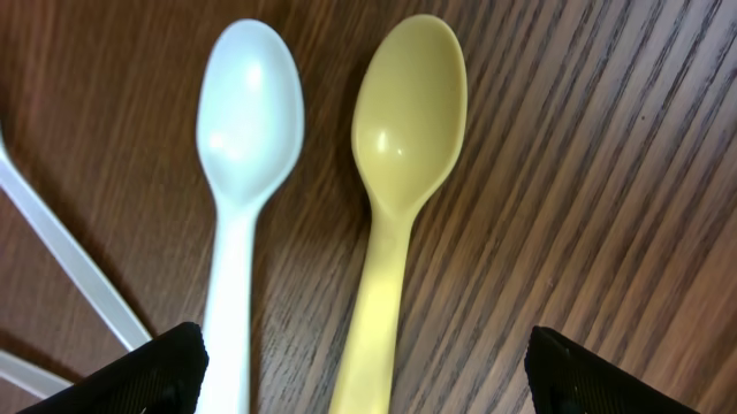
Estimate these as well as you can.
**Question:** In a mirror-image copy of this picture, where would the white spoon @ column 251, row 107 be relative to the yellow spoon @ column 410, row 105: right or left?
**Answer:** Right

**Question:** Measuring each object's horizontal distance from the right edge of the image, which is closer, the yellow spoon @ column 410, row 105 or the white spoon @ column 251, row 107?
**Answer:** The yellow spoon

